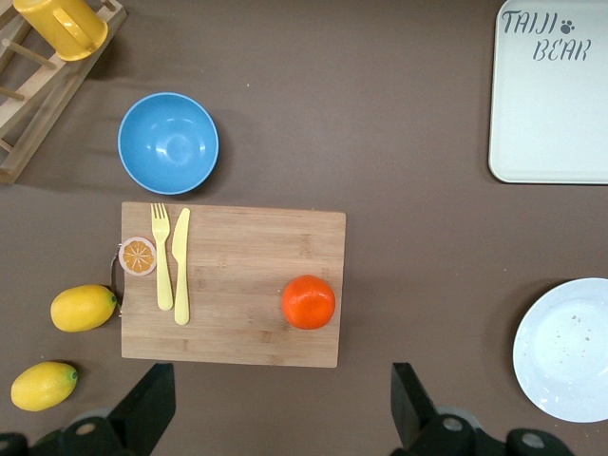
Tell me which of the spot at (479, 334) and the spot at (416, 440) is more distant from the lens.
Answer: The spot at (479, 334).
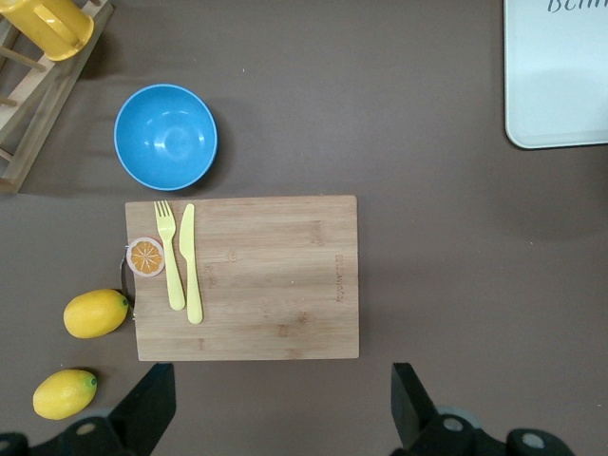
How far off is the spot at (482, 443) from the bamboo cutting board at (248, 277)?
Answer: 0.451m.
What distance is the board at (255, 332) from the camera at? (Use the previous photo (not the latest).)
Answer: 0.558m.
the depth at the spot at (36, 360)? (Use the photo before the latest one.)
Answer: 0.570m.
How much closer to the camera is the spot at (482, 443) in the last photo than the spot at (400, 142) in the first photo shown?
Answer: 0.444m.
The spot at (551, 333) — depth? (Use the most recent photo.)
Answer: 0.539m.
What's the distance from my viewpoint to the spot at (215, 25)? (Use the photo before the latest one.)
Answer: 0.526m.
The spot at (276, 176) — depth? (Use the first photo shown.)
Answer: 0.548m.
